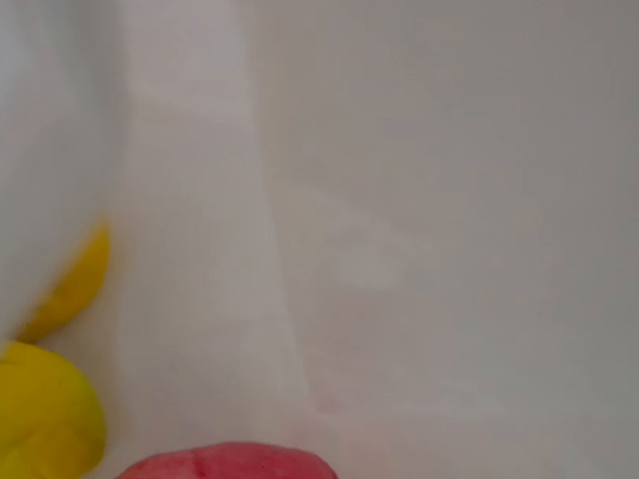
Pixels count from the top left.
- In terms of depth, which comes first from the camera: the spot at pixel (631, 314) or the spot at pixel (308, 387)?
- the spot at pixel (308, 387)
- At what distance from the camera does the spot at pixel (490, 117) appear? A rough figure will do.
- 253 mm
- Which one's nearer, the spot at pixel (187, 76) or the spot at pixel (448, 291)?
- the spot at pixel (448, 291)
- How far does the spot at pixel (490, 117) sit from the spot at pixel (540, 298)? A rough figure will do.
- 83 mm
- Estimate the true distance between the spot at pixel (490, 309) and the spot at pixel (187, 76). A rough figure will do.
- 152 mm
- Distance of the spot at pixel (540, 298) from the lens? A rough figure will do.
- 205 mm
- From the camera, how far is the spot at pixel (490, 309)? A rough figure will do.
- 200 mm
